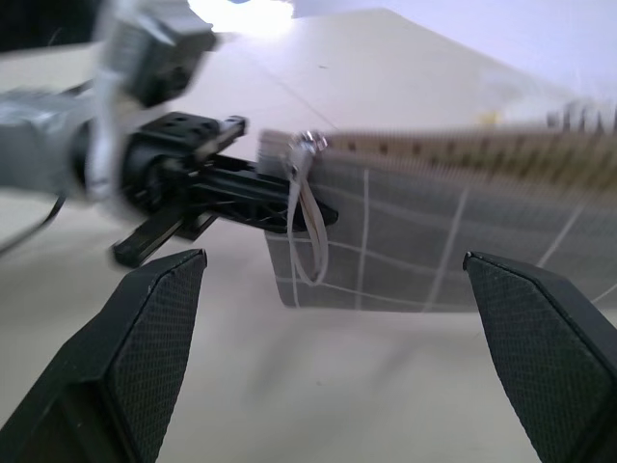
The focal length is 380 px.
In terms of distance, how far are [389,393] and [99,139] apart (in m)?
0.204

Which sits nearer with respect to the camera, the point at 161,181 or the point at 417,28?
the point at 161,181

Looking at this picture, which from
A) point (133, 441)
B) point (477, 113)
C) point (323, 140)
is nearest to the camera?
point (133, 441)

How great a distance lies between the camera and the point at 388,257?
0.624 feet

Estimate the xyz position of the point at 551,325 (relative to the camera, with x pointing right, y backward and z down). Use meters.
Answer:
(0.045, -0.068, 0.017)

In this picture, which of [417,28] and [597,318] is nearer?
[597,318]

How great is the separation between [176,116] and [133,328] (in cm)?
16.1

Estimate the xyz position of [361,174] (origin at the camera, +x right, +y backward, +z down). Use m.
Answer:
(0.024, -0.160, -0.024)

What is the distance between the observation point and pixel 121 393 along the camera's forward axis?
0.192ft

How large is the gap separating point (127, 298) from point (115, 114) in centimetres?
12.8

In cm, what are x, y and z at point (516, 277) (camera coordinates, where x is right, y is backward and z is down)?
(4.6, -8.1, 1.0)

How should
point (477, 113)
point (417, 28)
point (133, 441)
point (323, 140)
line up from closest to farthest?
point (133, 441) < point (323, 140) < point (477, 113) < point (417, 28)

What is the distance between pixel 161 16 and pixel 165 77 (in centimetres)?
2.5

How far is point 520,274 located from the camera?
0.081 meters

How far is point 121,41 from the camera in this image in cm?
15.1

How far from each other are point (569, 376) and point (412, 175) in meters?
0.104

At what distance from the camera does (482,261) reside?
96 millimetres

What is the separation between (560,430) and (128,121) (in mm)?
187

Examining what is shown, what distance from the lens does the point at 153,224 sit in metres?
0.172

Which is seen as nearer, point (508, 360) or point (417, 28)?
point (508, 360)

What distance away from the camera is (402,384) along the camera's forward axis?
225 millimetres

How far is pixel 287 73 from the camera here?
560mm

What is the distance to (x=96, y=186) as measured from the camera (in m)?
0.179
